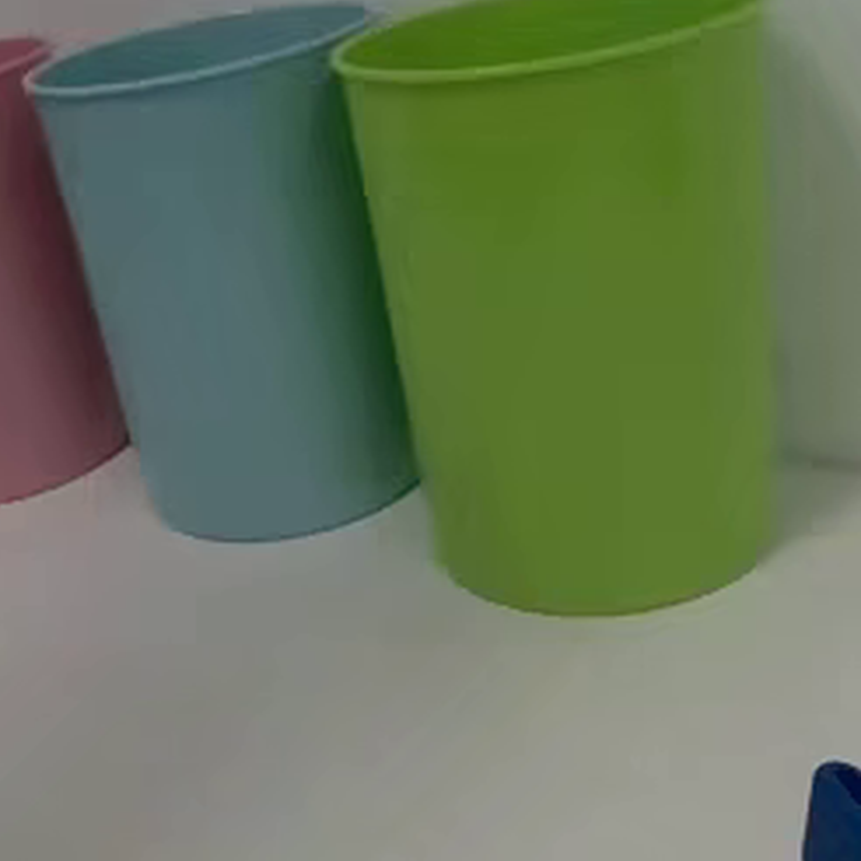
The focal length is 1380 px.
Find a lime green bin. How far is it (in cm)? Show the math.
Position in the image: (572, 246)
Opposite edges: (397, 339), (764, 261)
Span in the image = √((764 - 397)² + (339 - 261)²) = 375 px
Real span ≈ 13.5 cm
Depth = focal length · real span / span in the image = 1380 · 13.5 / 375 = 49.7 cm
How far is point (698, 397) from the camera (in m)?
0.492
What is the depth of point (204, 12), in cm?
68.0
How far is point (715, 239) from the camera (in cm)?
46.8
